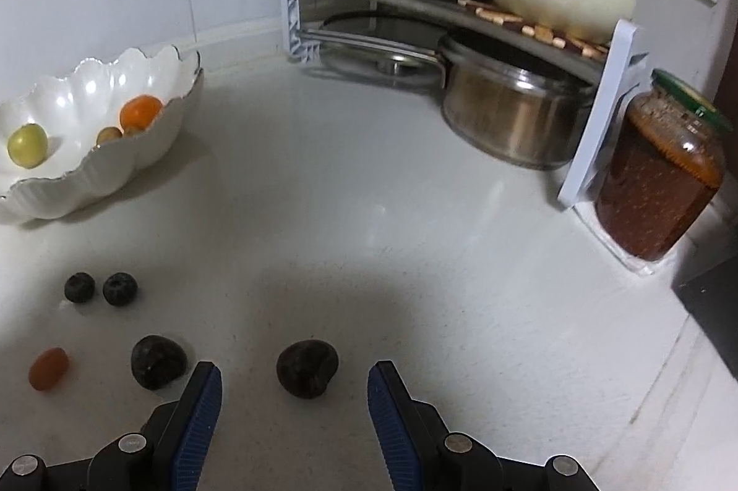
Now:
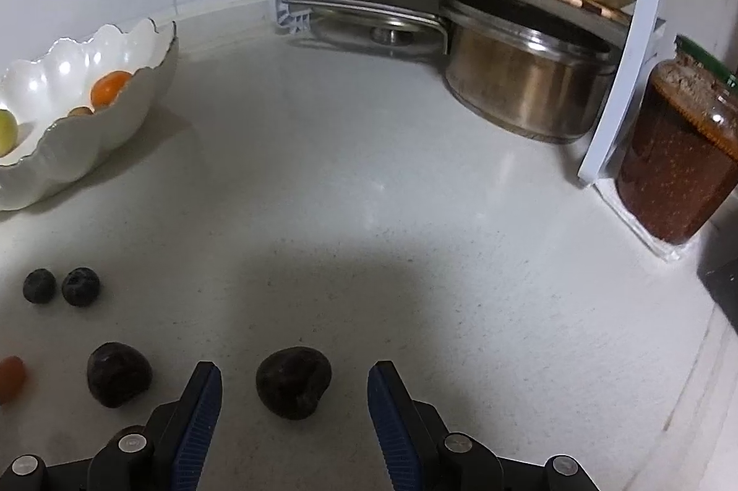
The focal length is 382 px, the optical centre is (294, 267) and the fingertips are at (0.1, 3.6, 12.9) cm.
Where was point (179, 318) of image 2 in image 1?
[208, 318]
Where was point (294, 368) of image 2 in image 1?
[308, 356]
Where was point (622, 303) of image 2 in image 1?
[594, 312]
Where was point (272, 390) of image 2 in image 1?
[291, 375]
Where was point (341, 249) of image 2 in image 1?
[347, 263]
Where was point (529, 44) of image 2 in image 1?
[517, 82]
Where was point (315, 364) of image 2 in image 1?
[325, 353]
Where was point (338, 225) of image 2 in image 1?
[344, 242]
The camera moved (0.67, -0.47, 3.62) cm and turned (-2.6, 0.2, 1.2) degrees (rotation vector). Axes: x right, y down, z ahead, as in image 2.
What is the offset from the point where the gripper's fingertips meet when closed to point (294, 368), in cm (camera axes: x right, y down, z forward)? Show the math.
In image 1: (308, 356)
Lens distortion: small
With the camera's turn undone = (308, 356) rotated by (2.6, -0.2, -1.2) degrees = (308, 338)
Shift in y = 338 − 368 = -30 px
Pixels from centre = 338 − 267 = 71 px
Depth = (focal length × move down − pixels from centre × move ahead) ÷ shift = (382 × (-0.47) − 71 × 3.62) ÷ (-30) = (-179.54 − 257.02) ÷ (-30) = -436.56 ÷ (-30) = 14.6 cm
Right of the camera = (x − centre x) × depth ÷ focal length = (294 − 294) × 14.6 ÷ 382 = 0.0 cm
Down from the camera = (y − centre y) × depth ÷ focal length = (368 − 267) × 14.6 ÷ 382 = 3.9 cm
Offset = (right, down, depth) − fingertips = (0.0, 3.9, 14.6) − (0.1, 3.6, 12.9) = (-0.1, 0.3, 1.7) cm
Between the fingers? no
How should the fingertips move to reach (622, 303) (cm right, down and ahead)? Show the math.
In image 1: (594, 312)
Lens distortion: too large to triangulate
Depth ≈ 16.4 cm
Right of the camera ≈ 19.5 cm
Down from the camera ≈ 2.2 cm
Offset = (right, down, depth) − fingertips = (19.5, 2.2, 16.4) − (0.1, 3.6, 12.9) = (19.4, -1.4, 3.5) cm
Between the fingers? no
